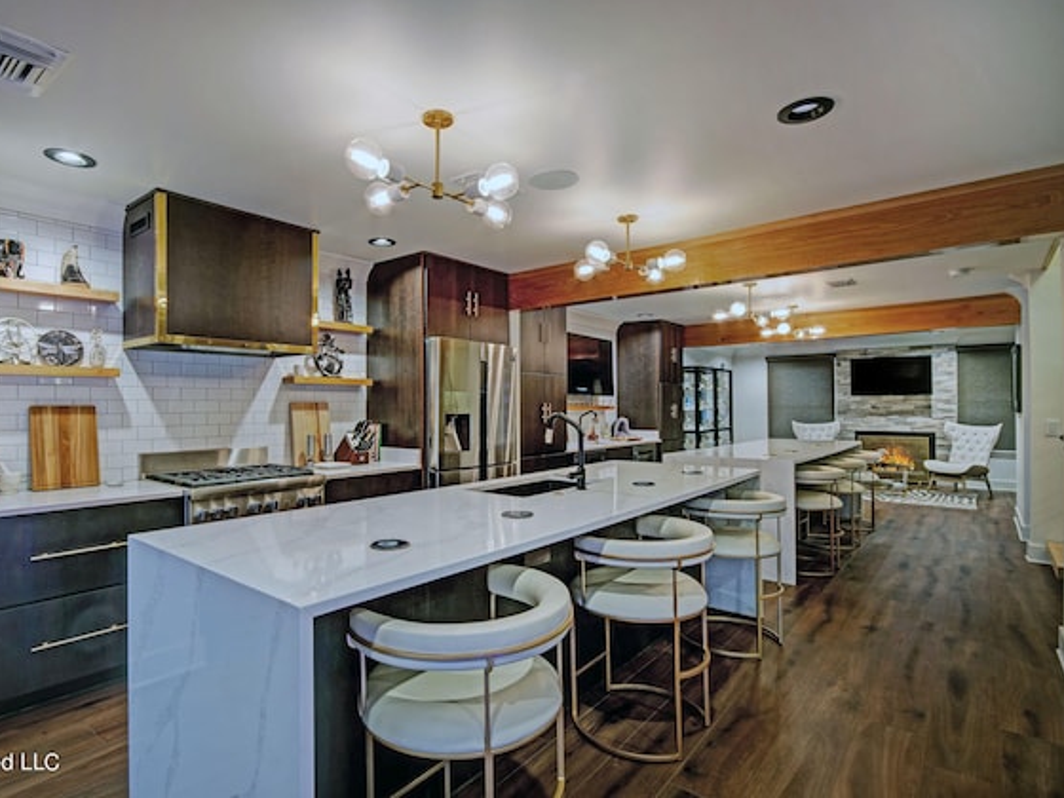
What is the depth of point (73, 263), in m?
3.188
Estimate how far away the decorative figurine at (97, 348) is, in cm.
323.6
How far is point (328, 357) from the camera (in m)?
4.312
